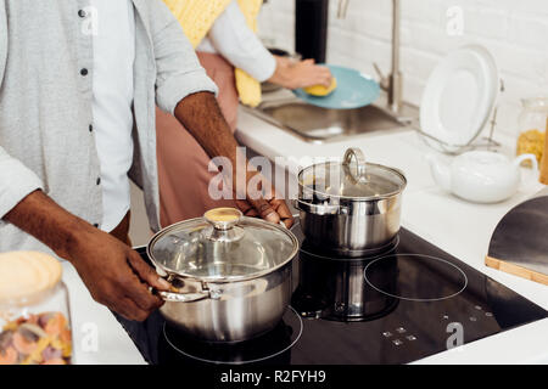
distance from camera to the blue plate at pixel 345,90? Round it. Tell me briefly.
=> Looks like 2.5 m.
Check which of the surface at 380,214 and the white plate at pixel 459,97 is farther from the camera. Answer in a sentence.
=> The white plate at pixel 459,97 sits farther back.
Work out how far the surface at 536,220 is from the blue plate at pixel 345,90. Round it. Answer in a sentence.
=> My estimate is 0.9 m.
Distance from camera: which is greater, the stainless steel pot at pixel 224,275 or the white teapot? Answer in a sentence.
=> That would be the white teapot.
